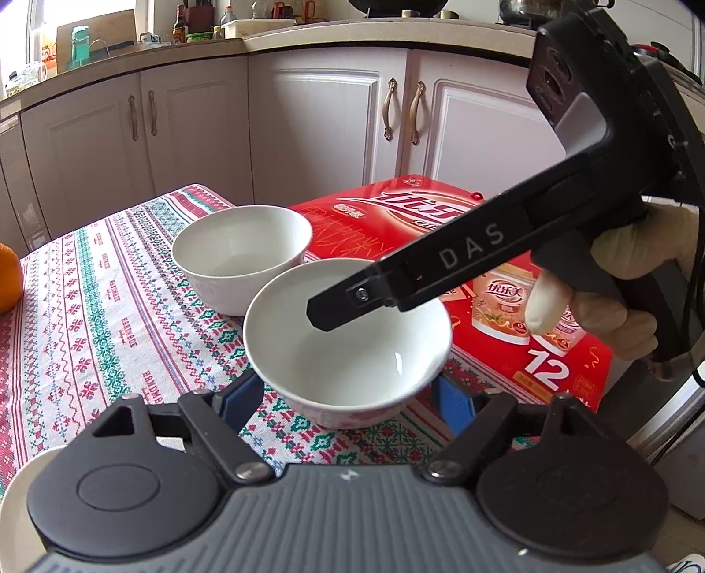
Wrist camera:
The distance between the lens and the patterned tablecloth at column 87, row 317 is 22.8 centimeters.
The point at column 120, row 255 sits 30.6 centimeters from the camera.
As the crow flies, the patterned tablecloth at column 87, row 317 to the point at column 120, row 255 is 10.4 centimeters.
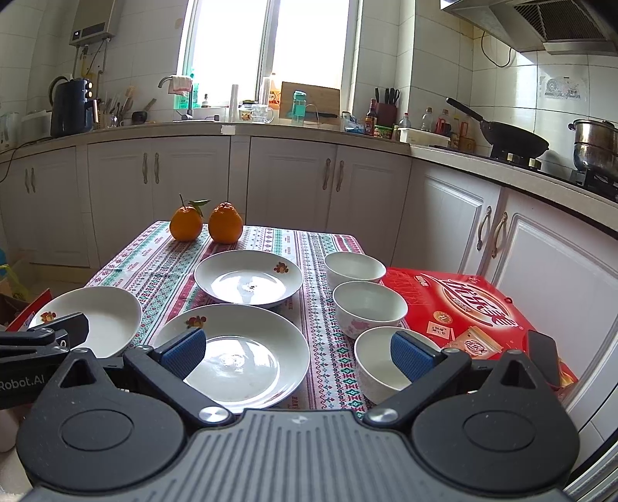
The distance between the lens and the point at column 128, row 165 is 110.7 centimeters.
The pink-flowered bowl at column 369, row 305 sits 43.4 centimeters from the camera.
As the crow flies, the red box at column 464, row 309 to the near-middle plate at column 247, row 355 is 43.4 centimeters.
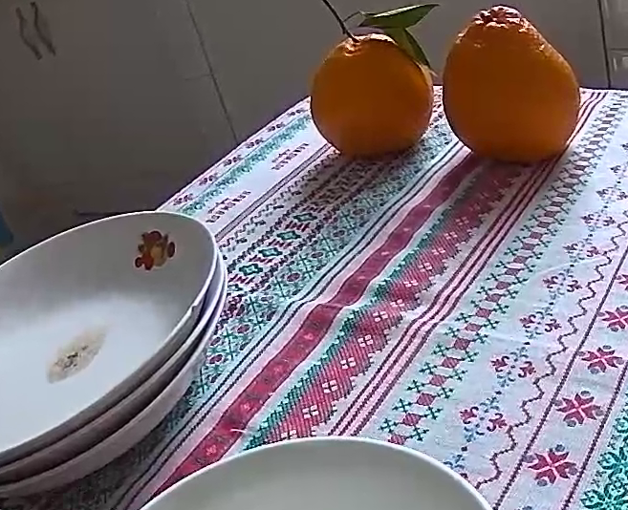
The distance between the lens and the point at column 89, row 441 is 24.3 centimeters.
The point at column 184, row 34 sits 135.0 centimeters from the camera.
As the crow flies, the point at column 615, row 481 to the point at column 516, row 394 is 5.4 centimeters.
